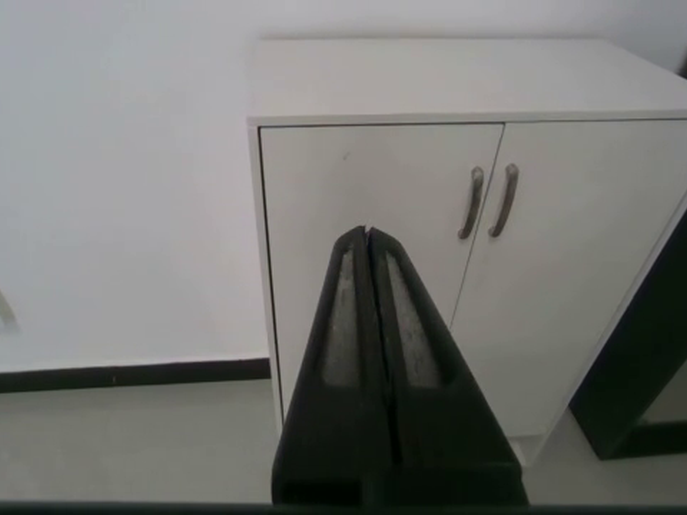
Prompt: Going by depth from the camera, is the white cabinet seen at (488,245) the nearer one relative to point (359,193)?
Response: No.

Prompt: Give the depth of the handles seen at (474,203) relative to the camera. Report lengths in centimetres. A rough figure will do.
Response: That's 50 cm.

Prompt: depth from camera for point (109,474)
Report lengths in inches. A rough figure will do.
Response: Around 35 in.

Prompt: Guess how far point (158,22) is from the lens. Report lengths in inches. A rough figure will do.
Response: 23 in or so.

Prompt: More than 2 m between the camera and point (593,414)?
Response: No.

